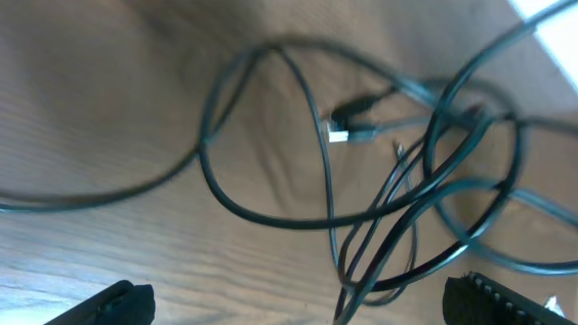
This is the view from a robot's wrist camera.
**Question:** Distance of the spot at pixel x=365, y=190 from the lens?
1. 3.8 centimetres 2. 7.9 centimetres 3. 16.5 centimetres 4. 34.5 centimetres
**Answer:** 4

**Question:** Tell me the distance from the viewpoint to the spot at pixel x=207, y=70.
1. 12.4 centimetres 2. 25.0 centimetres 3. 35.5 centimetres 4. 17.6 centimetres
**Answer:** 2

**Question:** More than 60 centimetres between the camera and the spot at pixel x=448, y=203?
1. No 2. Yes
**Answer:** 1

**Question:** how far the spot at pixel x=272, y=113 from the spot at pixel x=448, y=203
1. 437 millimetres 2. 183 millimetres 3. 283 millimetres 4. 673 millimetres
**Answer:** 3

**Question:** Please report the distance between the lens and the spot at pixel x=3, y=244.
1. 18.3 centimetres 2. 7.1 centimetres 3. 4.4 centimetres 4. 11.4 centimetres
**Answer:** 1

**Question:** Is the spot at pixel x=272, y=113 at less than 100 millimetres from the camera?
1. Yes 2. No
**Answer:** 2

